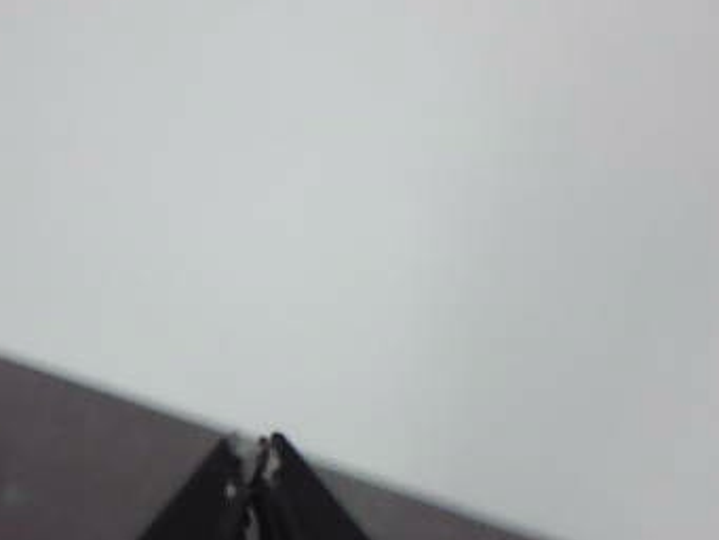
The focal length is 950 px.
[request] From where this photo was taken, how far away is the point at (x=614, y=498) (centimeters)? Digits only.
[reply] 95
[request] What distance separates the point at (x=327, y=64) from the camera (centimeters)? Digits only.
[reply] 73
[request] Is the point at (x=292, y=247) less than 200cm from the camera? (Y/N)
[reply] Y
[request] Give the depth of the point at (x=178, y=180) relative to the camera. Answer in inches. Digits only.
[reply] 28
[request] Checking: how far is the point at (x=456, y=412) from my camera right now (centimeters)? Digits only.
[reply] 86
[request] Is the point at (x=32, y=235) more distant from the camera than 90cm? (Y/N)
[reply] N
